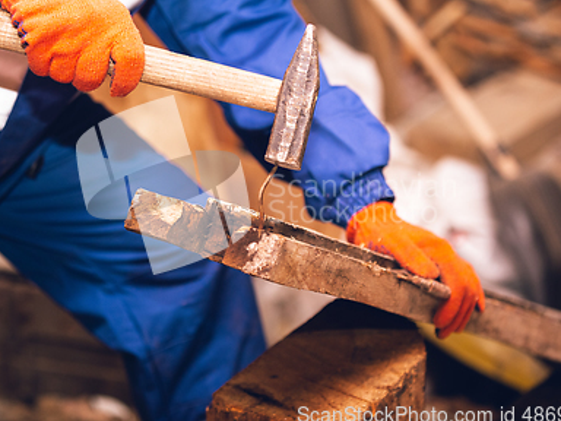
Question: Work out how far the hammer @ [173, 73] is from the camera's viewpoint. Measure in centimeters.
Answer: The distance between the lens and the hammer @ [173, 73] is 64.4 cm.

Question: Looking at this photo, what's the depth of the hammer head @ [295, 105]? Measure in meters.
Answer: The hammer head @ [295, 105] lies at roughly 0.628 m from the camera.

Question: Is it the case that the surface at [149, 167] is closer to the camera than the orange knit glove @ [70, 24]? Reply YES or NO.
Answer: NO

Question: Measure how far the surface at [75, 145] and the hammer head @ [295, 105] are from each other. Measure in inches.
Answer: The surface at [75, 145] and the hammer head @ [295, 105] sit about 10.5 in from each other.

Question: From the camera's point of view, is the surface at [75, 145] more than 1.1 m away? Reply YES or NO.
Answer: NO

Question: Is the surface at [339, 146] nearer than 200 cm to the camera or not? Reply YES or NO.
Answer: YES

